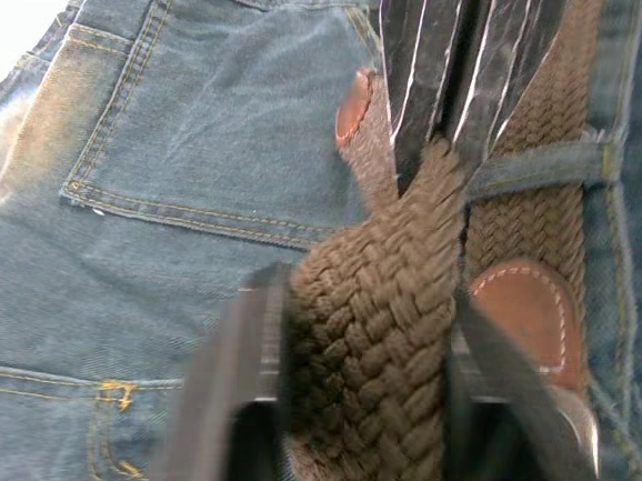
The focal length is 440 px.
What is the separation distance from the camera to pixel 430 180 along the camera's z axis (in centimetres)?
8.0

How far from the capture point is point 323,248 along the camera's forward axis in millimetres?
85

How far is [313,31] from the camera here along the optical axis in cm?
26.0

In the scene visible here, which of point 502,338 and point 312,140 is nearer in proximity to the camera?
point 502,338

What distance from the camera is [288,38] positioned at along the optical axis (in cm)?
26.3

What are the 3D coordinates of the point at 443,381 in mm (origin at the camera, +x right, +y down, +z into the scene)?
(18, 21, 66)

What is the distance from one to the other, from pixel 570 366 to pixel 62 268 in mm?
220

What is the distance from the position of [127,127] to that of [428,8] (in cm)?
21.4

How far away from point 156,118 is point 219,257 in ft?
0.354

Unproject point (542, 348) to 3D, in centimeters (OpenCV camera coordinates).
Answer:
(5.7, 2.8, 11.3)

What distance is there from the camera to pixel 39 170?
9.42 inches

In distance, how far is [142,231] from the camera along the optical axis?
220mm

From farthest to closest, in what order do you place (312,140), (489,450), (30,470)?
(312,140), (30,470), (489,450)

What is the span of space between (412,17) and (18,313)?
21.4 centimetres

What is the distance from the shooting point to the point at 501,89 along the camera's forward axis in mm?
84

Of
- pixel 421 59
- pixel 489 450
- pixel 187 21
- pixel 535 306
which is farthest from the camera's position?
pixel 187 21

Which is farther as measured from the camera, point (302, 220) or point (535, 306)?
point (302, 220)

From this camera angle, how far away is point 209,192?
224 mm

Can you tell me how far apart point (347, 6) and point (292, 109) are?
3.15 inches

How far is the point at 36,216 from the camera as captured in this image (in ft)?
0.749

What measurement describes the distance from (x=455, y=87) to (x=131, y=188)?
19.7cm

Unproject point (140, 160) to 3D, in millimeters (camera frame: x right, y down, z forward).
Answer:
(-102, -45, 245)

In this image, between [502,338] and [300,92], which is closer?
[502,338]
